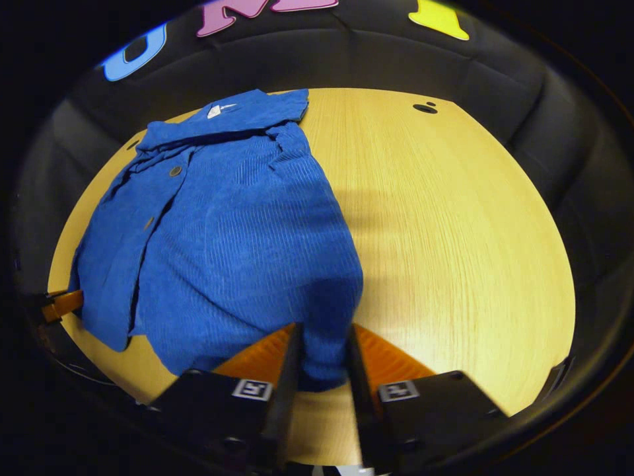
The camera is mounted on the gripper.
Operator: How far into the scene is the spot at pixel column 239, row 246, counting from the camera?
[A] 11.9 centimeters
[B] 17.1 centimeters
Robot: [B] 17.1 centimeters
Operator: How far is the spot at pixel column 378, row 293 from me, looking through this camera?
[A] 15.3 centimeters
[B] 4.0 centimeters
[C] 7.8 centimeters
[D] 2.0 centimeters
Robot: [A] 15.3 centimeters
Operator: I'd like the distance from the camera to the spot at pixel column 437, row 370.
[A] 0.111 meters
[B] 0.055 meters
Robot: [A] 0.111 meters
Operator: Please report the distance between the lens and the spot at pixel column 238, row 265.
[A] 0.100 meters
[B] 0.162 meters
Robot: [B] 0.162 meters
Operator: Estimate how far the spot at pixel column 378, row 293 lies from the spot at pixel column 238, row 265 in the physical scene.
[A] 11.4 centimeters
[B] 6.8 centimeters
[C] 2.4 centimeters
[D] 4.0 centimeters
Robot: [A] 11.4 centimeters
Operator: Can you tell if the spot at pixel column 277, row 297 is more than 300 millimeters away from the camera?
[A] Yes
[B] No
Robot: [B] No
